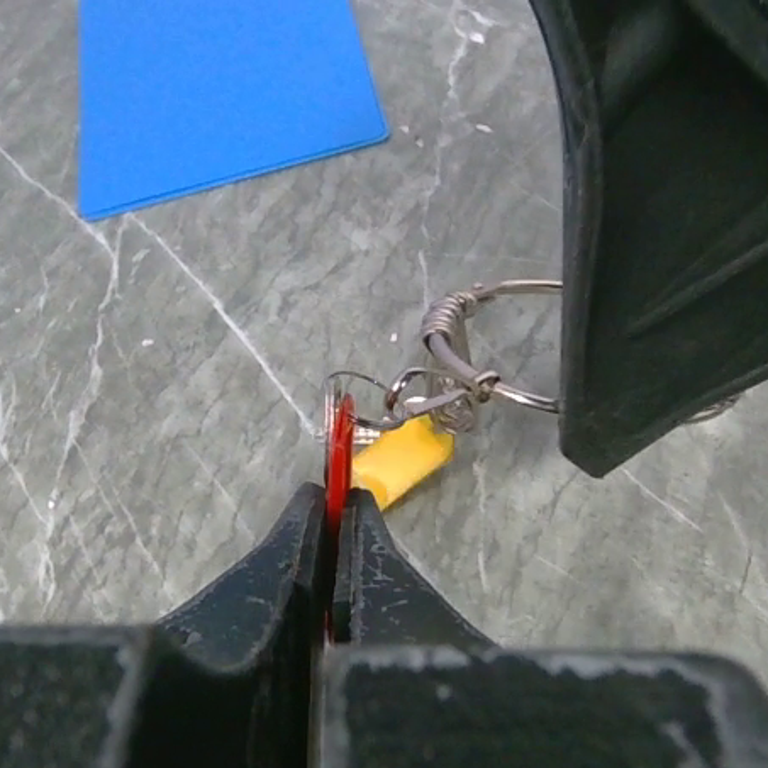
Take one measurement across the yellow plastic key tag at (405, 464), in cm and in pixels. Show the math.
True span ≈ 2.1 cm
Edges: (382, 434), (419, 482)
Span in pixels = sqrt((419 - 382)^2 + (482 - 434)^2) = 61 px
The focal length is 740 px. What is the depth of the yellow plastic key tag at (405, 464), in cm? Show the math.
Distance = focal length * true span / span in pixels = 740 * 2.1 / 61 = 25.5 cm
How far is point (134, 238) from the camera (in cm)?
35.3
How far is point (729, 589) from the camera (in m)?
0.223
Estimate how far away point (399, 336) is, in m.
0.295
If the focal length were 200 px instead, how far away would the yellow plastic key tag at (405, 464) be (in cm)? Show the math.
Distance = focal length * true span / span in pixels = 200 * 2.1 / 61 = 6.9 cm
